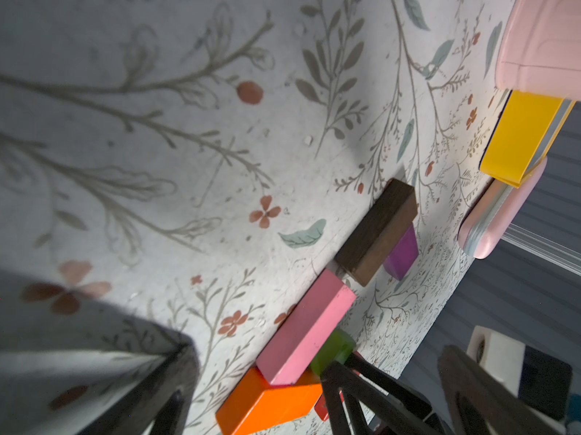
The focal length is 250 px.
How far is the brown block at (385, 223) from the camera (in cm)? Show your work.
True size ≈ 6.0 cm
Edge pixels: (349, 273), (412, 186)
Size in pixels = √((412 - 349)² + (273 - 186)²) = 107 px
Distance = focal length · true size / size in pixels = 250 · 6.0 / 107 = 14.0 cm
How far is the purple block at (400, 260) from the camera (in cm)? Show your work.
True size ≈ 3.3 cm
Edge pixels: (390, 274), (416, 238)
Size in pixels = √((416 - 390)² + (274 - 238)²) = 44 px
Distance = focal length · true size / size in pixels = 250 · 3.3 / 44 = 18.8 cm
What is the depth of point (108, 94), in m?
0.050
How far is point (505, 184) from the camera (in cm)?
34.1
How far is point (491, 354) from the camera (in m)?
0.143
